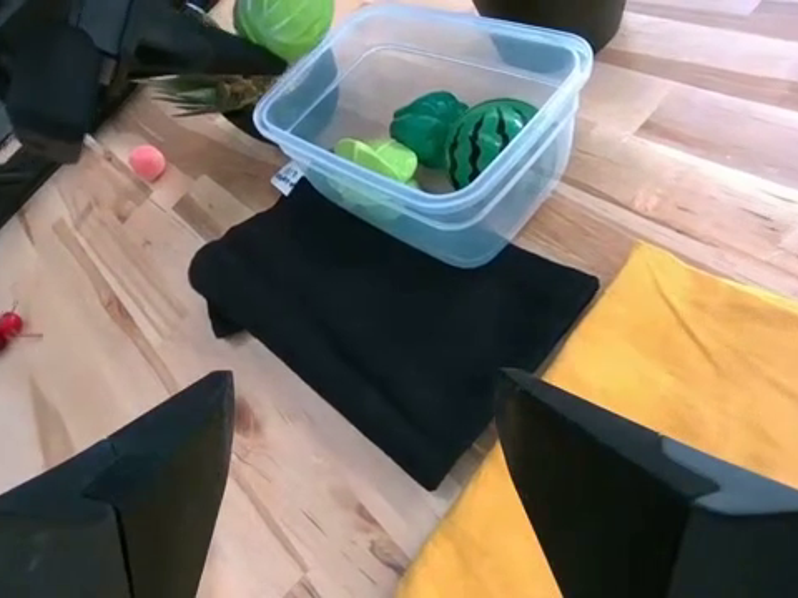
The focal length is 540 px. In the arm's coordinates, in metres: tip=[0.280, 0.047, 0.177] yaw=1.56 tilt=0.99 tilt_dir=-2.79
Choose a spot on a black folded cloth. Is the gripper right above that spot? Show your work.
Black folded cloth: at (393, 324)
Spot straight below the gripper: (535, 523)
Error right in the picture ≈ -0.057 m
Error up in the picture ≈ 0.113 m
Picture right, in the arm's axes = (cos(yaw), sin(yaw)) = (cos(1.56), sin(1.56)) = (0.011, 1.000)
Picture up, in the arm's axes = (-sin(yaw), cos(yaw)) = (-1.000, 0.011)
Move = error right × picture right + error up × picture up = -0.057 × (0.011, 1.000) + 0.113 × (-1.000, 0.011) = (-0.114, -0.056) m
Target = tip + move = (0.280, 0.047) + (-0.114, -0.056) = (0.166, -0.009) m
Distance to move = √((-0.114)² + (-0.056)²) = 0.127 m
Lined up (within 0.02 m)? 0.127 ≥ 0.02, so no
